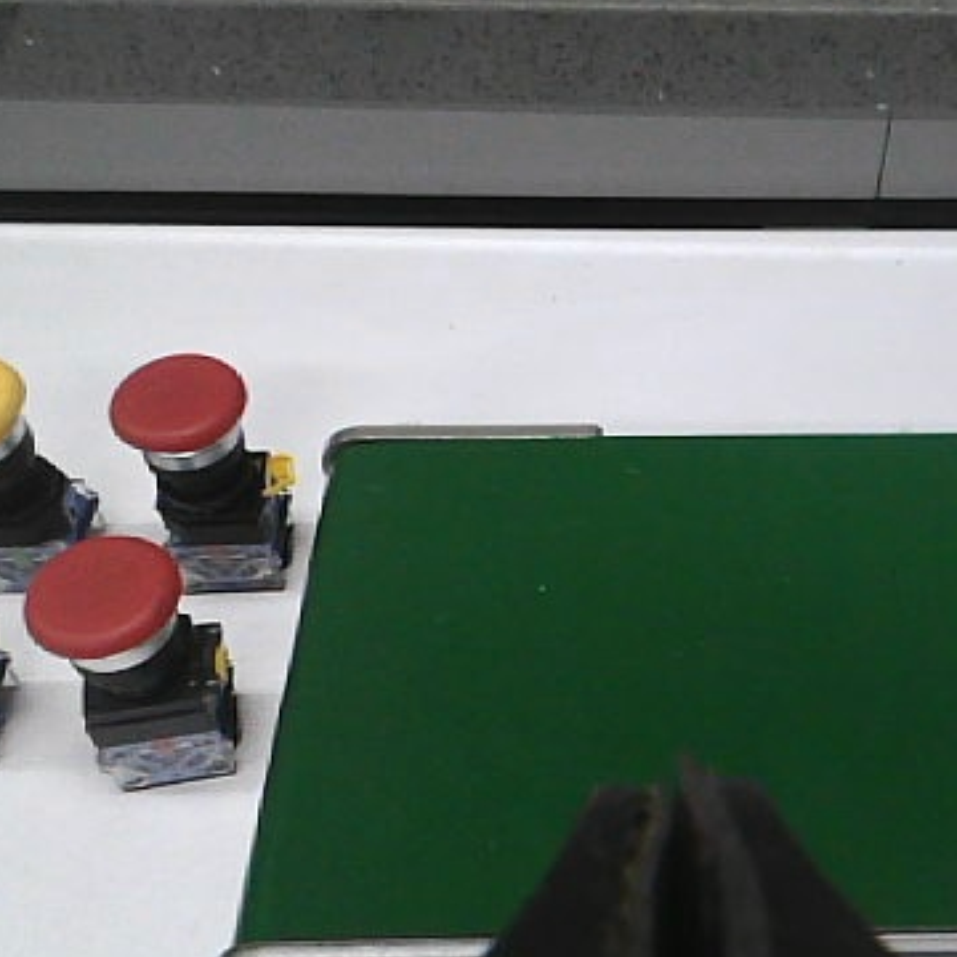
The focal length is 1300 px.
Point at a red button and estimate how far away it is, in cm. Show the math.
Pixel: (179, 402)
Opposite edges: (110, 404), (243, 404)
Size in the image = 243 - 110 = 133 px
Real size: about 3.7 cm
Distance = focal length * real size / size in the image = 1300 * 3.7 / 133 = 36.2 cm
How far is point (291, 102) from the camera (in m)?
0.50
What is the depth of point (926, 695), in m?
0.32
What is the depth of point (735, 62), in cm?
48.2
